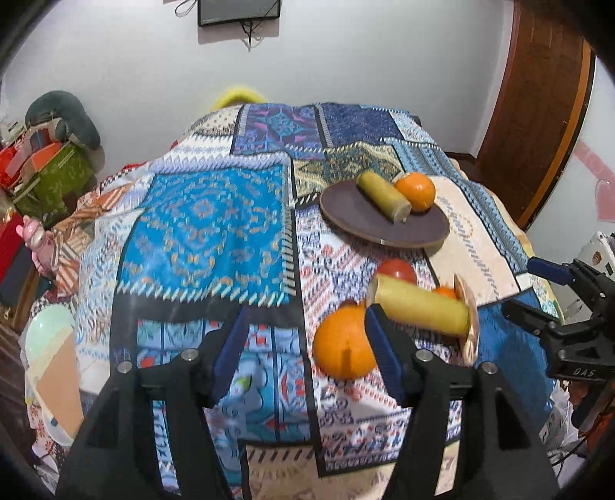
**What's the length of the vector from the spot at pixel [492, 155] to the spot at pixel [237, 288], in cm? Number only.**
233.3

**What's the length of the vector from the spot at pixel [366, 67] to the spot at pixel [461, 84], in cm? Number only.**
88.5

**What's the length of the vector from the spot at pixel [344, 348] to the spot at pixel [256, 116], in cm? Number only.**
51.8

